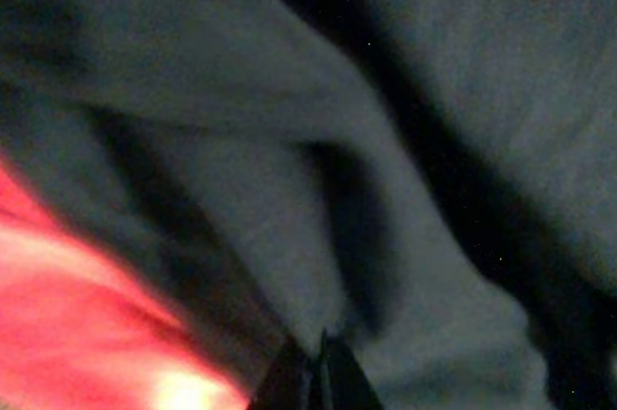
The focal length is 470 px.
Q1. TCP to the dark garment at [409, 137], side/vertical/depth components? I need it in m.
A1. 0.023 right, 0.034 up, 0.038 forward

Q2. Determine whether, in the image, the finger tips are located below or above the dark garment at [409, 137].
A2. below

